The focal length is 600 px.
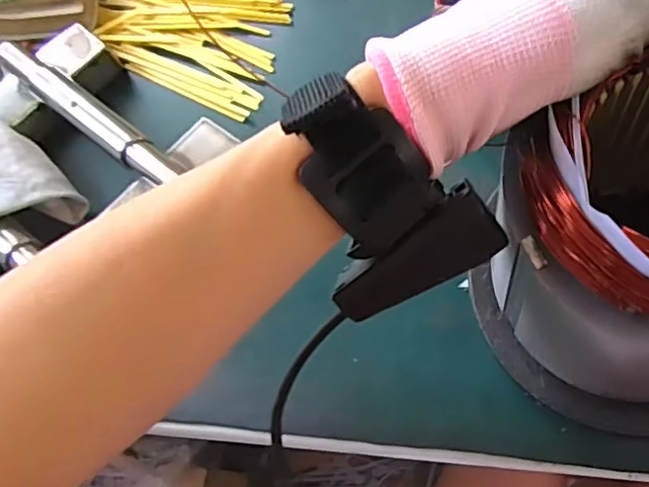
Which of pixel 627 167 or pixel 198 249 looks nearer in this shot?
pixel 198 249

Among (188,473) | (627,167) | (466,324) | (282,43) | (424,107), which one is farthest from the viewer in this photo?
(188,473)

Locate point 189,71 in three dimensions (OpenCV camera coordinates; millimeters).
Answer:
(-96, -128, 493)

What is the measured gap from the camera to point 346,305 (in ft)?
0.79

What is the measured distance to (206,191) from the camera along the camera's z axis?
193mm

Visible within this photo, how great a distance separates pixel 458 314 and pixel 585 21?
8.43 inches

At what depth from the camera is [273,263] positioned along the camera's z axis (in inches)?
8.18

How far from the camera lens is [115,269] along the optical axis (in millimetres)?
193

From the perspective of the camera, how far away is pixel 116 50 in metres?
0.51

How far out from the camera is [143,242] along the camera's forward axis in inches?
7.62

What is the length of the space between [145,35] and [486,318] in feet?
1.13

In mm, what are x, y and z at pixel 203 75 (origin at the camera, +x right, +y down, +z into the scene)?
(-85, -125, 489)

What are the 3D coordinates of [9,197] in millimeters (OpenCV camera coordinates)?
(-188, -27, 422)

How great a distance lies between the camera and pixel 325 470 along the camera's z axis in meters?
1.03

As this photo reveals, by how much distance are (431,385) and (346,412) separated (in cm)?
5.4

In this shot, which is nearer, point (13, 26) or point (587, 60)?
point (587, 60)

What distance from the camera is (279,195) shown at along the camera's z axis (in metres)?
0.19

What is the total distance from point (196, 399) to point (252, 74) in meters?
0.24

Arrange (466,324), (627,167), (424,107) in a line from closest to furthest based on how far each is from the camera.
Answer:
(424,107) < (627,167) < (466,324)

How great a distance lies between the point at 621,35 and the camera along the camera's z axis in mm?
191

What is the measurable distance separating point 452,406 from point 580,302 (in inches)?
5.68

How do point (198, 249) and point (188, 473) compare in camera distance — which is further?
point (188, 473)

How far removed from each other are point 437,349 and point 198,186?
213 millimetres
